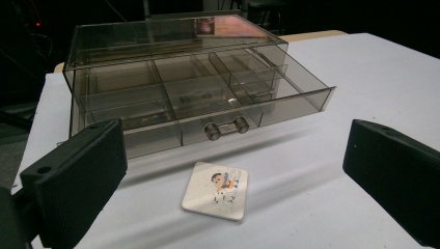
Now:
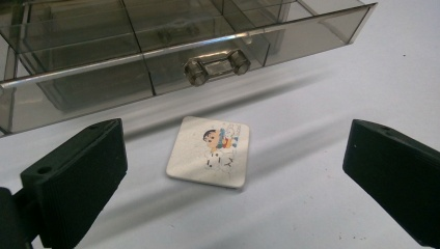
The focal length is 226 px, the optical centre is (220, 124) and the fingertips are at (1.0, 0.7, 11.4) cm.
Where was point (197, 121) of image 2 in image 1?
[207, 166]
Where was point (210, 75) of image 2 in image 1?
[222, 133]
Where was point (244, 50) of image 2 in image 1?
[245, 116]
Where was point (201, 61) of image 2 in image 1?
[216, 124]
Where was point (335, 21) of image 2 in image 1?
[309, 97]
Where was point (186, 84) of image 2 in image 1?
[203, 137]
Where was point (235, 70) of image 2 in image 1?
[238, 130]
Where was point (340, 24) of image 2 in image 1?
[313, 99]
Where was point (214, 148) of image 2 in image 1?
[220, 188]
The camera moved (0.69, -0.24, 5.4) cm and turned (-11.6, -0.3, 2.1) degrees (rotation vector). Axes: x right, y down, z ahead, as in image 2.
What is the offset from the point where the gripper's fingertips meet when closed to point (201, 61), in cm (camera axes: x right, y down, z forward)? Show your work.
In image 1: (216, 124)
Lens distortion: small
With the camera's turn undone = (216, 124) rotated by (11.6, 0.3, -2.1) degrees = (216, 78)
Shift in y = 78 − 61 = 17 px
Pixels from centre = 78 − 124 = -46 px
Depth = (focal length × move down − pixels from centre × move ahead) / shift = (226 × (-0.24) − (-46) × 5.4) / 17 = (-54.24 − (-248.4)) / 17 = 194.16 / 17 = 11.4 cm
Right of the camera = (x − centre x) × depth / focal length = (201 − 220) × 11.4 / 226 = -1.0 cm
Down from the camera = (y − centre y) × depth / focal length = (61 − 124) × 11.4 / 226 = -3.2 cm
From the fingertips = (right, down, depth) − fingertips = (-1.0, -3.2, 11.4) − (1.0, 0.7, 11.4) = (-2.0, -3.9, 0.0) cm
If I closed now, would that point be between the fingertips? no
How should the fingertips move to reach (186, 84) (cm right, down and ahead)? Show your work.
In image 1: (203, 137)
Lens distortion: small
With the camera's turn undone = (203, 137) rotated by (11.6, 0.3, -2.1) degrees = (204, 92)
Shift in x = 204 − 186 = 18 px
Pixels from centre = 204 − 220 = -16 px
Depth = (focal length × move right − pixels from centre × move ahead) / shift = (226 × 0.69 − (-16) × 5.4) / 18 = (155.94 − (-86.4)) / 18 = 242.34 / 18 = 13.5 cm
Right of the camera = (x − centre x) × depth / focal length = (186 − 220) × 13.5 / 226 = -2.0 cm
Down from the camera = (y − centre y) × depth / focal length = (84 − 124) × 13.5 / 226 = -2.4 cm
From the fingertips = (right, down, depth) − fingertips = (-2.0, -2.4, 13.5) − (1.0, 0.7, 11.4) = (-3.0, -3.1, 2.1) cm
If I closed now, would that point be between the fingertips? no
